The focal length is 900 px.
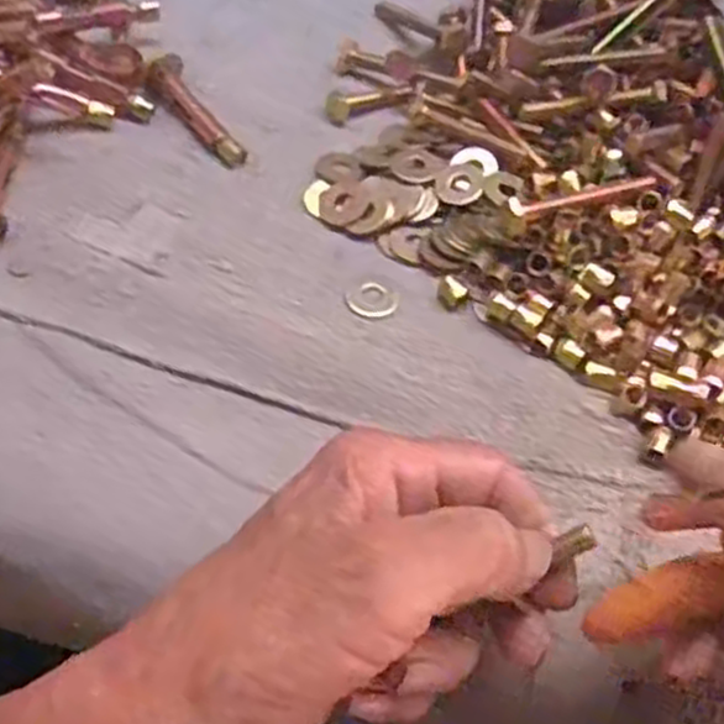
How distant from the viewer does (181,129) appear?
38.6cm

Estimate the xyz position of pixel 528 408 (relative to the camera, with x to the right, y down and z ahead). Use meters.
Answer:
(0.059, 0.016, 0.316)

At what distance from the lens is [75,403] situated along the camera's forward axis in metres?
0.309

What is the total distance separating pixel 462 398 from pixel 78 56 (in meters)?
0.225

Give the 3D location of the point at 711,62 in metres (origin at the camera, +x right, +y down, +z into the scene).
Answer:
(0.146, -0.126, 0.371)

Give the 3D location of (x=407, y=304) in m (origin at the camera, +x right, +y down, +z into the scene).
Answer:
(0.017, -0.022, 0.346)

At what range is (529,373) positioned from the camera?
1.071 feet

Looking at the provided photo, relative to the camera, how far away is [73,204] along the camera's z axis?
35.6cm

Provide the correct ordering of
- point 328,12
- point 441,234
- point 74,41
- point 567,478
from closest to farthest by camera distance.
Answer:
point 567,478, point 441,234, point 74,41, point 328,12

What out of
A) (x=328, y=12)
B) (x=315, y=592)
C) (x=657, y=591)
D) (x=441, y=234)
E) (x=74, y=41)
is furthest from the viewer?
(x=328, y=12)

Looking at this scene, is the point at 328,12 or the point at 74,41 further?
the point at 328,12

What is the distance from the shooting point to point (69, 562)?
286 mm

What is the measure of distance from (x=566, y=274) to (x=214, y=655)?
20.2cm

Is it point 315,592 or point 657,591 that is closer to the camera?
point 315,592

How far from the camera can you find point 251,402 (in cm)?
31.5

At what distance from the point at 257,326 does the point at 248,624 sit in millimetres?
152

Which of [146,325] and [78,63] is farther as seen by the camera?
[78,63]

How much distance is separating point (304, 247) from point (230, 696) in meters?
0.200

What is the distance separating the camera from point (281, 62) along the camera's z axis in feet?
1.397

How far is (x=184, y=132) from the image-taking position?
38.5 cm

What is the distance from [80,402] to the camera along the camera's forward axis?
1.012ft

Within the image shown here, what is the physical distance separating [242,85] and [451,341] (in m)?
0.163

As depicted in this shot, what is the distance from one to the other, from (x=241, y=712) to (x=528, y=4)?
1.138 ft
